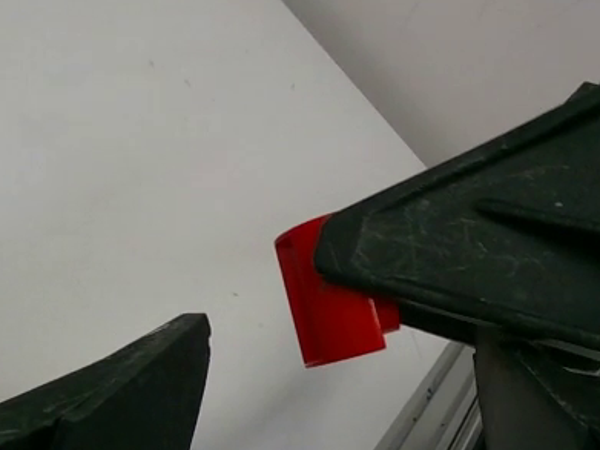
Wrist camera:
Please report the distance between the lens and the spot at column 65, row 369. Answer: 382 millimetres
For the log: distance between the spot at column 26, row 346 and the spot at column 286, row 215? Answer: 270 millimetres
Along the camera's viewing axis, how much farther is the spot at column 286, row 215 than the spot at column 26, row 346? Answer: 207 millimetres
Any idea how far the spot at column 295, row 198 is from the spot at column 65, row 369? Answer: 290 millimetres
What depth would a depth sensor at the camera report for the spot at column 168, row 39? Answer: 642 millimetres
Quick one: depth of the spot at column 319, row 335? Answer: 129 millimetres
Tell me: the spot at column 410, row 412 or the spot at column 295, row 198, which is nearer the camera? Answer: the spot at column 410, row 412
